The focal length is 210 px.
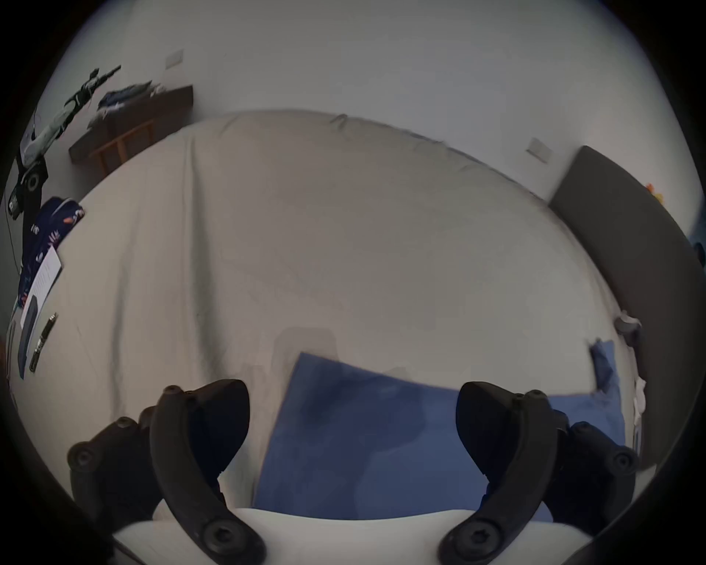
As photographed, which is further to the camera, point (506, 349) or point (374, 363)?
point (506, 349)

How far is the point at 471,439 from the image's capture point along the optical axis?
0.202 ft

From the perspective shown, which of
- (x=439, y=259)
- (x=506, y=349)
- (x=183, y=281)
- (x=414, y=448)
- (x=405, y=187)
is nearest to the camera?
(x=414, y=448)

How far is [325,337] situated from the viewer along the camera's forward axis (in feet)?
0.523

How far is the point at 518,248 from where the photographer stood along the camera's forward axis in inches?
12.94

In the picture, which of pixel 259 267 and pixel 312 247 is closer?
pixel 259 267

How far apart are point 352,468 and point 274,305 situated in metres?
0.137

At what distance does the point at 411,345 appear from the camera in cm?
16.9

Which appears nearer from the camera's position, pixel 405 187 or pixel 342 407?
pixel 342 407

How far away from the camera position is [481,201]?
42.1 centimetres

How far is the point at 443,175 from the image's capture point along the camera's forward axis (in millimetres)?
457

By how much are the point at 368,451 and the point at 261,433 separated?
0.240 ft

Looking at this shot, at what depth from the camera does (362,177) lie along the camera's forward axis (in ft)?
1.108

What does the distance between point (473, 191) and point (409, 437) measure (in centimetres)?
54.4

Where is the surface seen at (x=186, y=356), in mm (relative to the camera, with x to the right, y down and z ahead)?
(-128, 56, 122)

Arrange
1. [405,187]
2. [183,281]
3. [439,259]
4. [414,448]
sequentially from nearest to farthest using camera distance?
1. [414,448]
2. [183,281]
3. [439,259]
4. [405,187]

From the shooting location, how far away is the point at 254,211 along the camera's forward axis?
0.232 m

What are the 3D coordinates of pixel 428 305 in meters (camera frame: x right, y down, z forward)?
(0.074, 0.022, 0.198)

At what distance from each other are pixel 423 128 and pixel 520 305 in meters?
0.968

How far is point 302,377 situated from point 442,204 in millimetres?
355

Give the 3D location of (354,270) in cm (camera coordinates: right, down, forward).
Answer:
(0.1, -1.3, 20.6)

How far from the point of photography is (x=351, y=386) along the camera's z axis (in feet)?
0.459

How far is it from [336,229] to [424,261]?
11.0 centimetres
